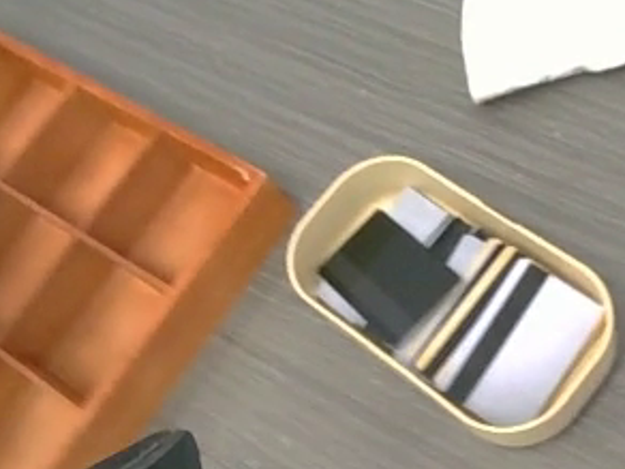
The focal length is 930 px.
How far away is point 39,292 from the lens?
59.2 centimetres

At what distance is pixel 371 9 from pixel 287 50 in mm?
64

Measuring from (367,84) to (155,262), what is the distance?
0.590ft

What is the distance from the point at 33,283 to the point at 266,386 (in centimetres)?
17.5

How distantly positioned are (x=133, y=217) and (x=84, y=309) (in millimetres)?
66

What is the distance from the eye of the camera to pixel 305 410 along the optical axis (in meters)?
0.539

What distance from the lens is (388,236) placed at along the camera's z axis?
54.8 centimetres

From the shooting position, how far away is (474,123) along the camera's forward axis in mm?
583

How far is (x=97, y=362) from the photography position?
60.8 centimetres

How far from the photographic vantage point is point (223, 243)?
0.561 meters

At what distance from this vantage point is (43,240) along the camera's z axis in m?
0.634

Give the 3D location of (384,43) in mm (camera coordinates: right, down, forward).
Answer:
(51, -126, 640)

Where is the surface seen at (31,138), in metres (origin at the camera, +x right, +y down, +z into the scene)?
(-0.177, -0.060, 0.649)

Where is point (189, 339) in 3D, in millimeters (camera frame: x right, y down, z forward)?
(-71, 64, 574)

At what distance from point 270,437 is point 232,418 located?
29 mm

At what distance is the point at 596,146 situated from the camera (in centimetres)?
54.2

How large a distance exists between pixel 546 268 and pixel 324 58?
237 mm

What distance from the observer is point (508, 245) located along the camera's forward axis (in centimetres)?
51.0
